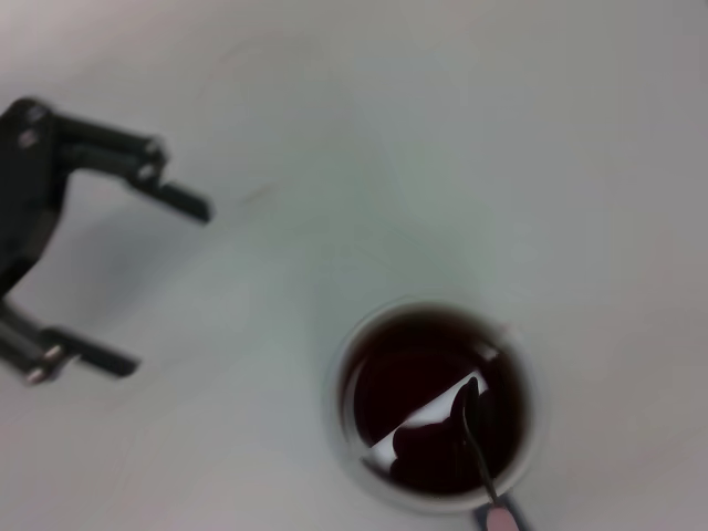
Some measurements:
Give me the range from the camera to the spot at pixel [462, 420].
316 millimetres
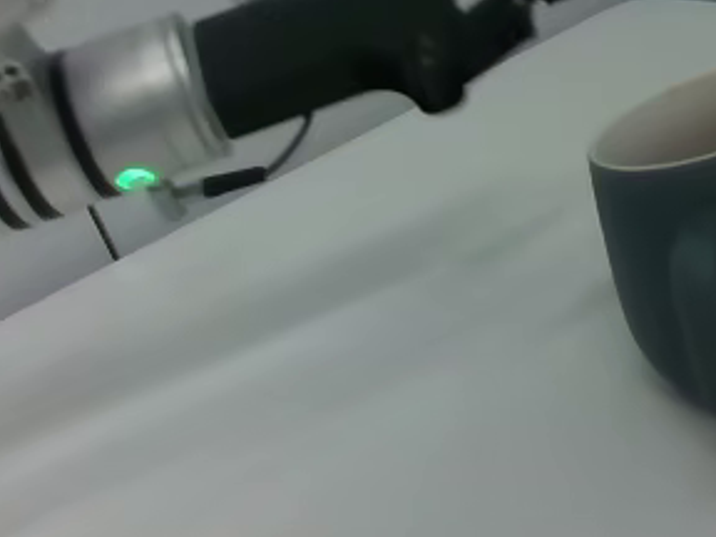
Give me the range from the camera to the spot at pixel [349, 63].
547 millimetres
